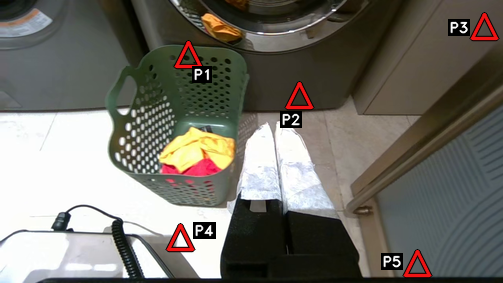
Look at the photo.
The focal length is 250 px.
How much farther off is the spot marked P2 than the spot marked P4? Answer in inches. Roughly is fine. 6 inches
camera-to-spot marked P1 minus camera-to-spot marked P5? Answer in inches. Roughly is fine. 7 inches
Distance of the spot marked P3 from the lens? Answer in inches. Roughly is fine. 27 inches
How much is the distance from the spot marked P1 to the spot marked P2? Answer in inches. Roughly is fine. 16 inches
